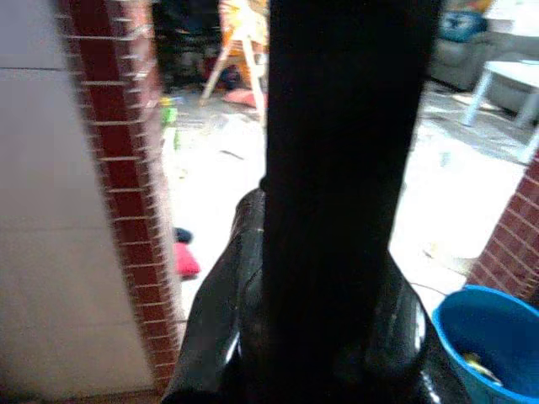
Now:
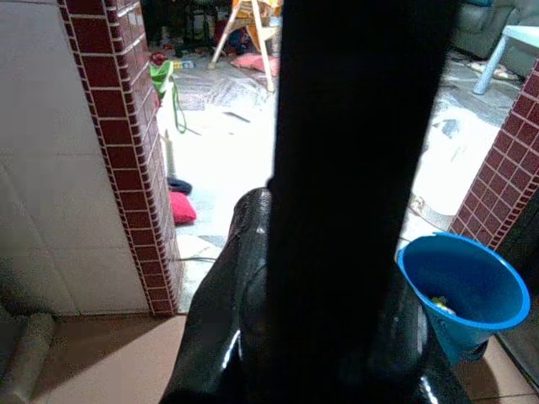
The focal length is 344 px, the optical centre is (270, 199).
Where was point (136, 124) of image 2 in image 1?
[152, 194]
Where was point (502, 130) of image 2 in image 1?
[525, 176]
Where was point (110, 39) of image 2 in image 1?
[128, 105]
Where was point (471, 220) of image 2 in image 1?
[495, 268]
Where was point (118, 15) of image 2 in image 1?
[137, 79]
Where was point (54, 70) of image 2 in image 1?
[60, 139]
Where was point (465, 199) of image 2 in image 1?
[487, 246]
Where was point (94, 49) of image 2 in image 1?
[109, 116]
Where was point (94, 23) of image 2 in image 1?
[111, 88]
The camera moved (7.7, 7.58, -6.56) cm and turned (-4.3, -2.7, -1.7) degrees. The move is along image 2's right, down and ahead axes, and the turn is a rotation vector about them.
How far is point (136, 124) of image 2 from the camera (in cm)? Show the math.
Same point in image 1: (152, 194)
Lens distortion: small
Without the rotation = (152, 194) rotated by (4.3, 2.7, 1.7) degrees = (170, 165)
Disparity in y = 165 - 124 = 41 px
Pixels from centre = 165 - 199 = -34 px
Depth = (focal length · move down - pixels from centre · move ahead) / disparity = (344 · 7.58 - (-34) · (-6.56)) / 41 = (2607.52 - 223.04) / 41 = 2384.48 / 41 = 58.2 cm
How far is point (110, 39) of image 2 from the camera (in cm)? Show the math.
Same point in image 1: (128, 105)
Lens distortion: small
Without the rotation = (128, 105) rotated by (4.3, 2.7, 1.7) degrees = (147, 75)
Disparity in x = 147 - 110 = 37 px
Pixels from centre = 147 - 270 = -123 px
Depth = (focal length · move right - pixels from centre · move ahead) / disparity = (344 · 7.7 - (-123) · (-6.56)) / 37 = (2648.8 - 806.88) / 37 = 1841.92 / 37 = 49.8 cm
